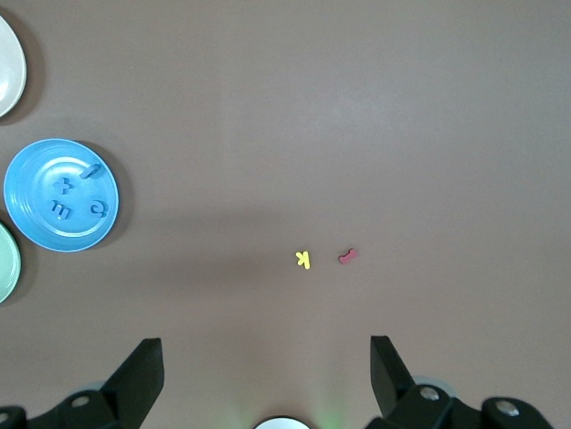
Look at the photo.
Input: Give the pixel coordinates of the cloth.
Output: The camera can't see the cloth from here.
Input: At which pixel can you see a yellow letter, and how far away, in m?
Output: (304, 260), 0.645 m
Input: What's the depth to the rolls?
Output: I'd need a view that shows the rolls, and this one doesn't.
